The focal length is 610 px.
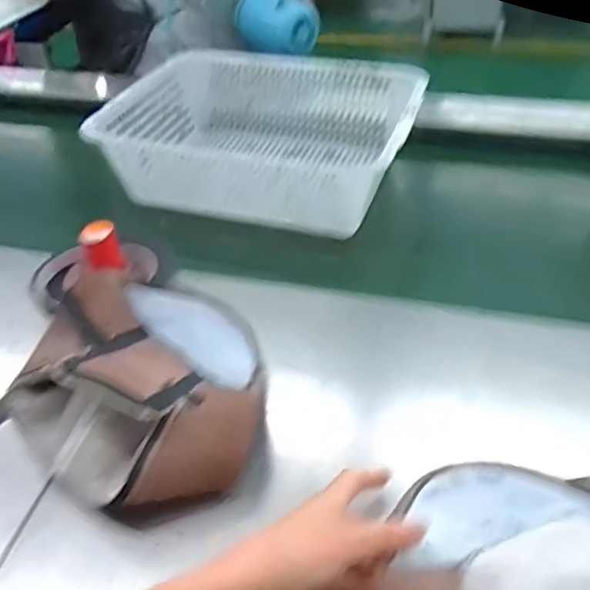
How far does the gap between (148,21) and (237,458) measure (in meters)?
1.34

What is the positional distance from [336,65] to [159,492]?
0.70 metres

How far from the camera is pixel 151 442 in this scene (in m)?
0.44

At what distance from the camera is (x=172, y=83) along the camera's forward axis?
3.095 ft

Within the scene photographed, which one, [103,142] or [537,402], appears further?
[103,142]

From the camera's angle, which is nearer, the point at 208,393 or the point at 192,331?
the point at 208,393

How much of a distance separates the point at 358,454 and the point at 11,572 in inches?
10.73

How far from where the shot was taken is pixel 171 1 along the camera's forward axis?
1472 mm

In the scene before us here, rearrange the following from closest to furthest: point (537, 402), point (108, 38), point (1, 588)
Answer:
point (1, 588)
point (537, 402)
point (108, 38)

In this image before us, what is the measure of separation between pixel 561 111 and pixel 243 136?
1.581 ft

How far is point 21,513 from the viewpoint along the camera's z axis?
18.23 inches

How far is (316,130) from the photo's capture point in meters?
0.92

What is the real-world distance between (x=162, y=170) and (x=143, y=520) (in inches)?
19.40

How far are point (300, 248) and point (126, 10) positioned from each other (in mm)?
1038

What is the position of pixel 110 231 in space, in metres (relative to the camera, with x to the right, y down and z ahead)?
(-0.171, -0.059, 0.566)

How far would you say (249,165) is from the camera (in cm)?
88.5

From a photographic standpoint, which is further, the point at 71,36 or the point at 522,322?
the point at 71,36

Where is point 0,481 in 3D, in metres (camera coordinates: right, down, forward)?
(-0.232, 0.147, 0.479)

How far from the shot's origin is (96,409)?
474mm

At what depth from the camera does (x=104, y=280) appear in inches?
20.90

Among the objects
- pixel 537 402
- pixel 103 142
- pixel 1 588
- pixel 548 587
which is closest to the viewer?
pixel 548 587

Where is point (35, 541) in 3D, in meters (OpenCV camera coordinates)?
(-0.191, 0.182, 0.450)

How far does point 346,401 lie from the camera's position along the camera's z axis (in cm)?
53.3
